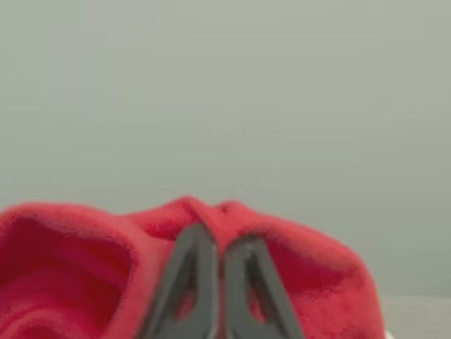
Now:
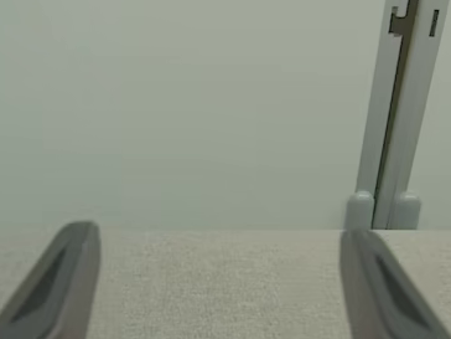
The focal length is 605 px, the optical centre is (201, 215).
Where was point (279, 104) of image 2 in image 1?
[433, 124]
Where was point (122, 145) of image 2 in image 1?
[256, 158]
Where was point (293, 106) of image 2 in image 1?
[447, 125]
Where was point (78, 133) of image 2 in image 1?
[212, 144]
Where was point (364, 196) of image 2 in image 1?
out of view
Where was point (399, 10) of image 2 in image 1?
out of view
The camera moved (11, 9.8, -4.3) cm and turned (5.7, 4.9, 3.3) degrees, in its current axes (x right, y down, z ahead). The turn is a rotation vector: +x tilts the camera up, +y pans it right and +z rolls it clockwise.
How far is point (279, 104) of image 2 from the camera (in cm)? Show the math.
Same point in image 1: (433, 124)
Lens distortion: small
With the camera's turn undone = (433, 124) rotated by (-5.7, -4.9, -3.3) degrees = (370, 175)
Parallax in x = 370 - 279 = 91 px
Pixels from centre = 370 - 201 = 169 px
Depth = (focal length × move right - pixels from centre × move ahead) / parallax = (605 × 11 - 169 × (-4.3)) / 91 = (6655 - (-726.7)) / 91 = 7381.7 / 91 = 81.1 cm
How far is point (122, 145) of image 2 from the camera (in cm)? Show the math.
Same point in image 1: (256, 158)
Lens distortion: small
With the camera's turn undone = (256, 158) rotated by (-5.7, -4.9, -3.3) degrees = (202, 217)
Parallax in x = 202 - 122 = 80 px
Pixels from centre = 202 - 201 = 1 px
Depth = (focal length × move right - pixels from centre × move ahead) / parallax = (605 × 11 - 1 × (-4.3)) / 80 = (6655 - (-4.3)) / 80 = 6659.3 / 80 = 83.2 cm
